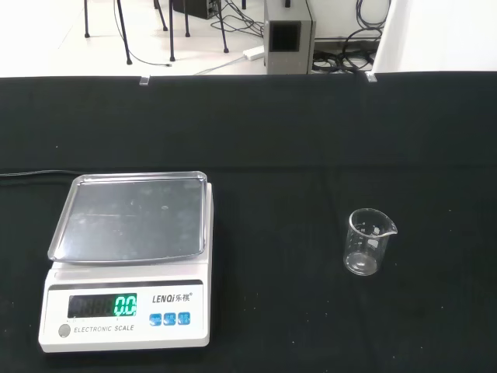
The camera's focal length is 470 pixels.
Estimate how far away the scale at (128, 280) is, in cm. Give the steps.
Actual size ≈ 18.8 cm
Opposite edges: (53, 264), (211, 259)
Apparent size = √((211 − 53)² + (264 − 259)²) = 158 px
Depth = focal length × actual size / apparent size = 470 × 18.8 / 158 = 55.9 cm
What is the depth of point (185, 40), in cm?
309.9
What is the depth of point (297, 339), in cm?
56.2
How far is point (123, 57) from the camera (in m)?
2.895
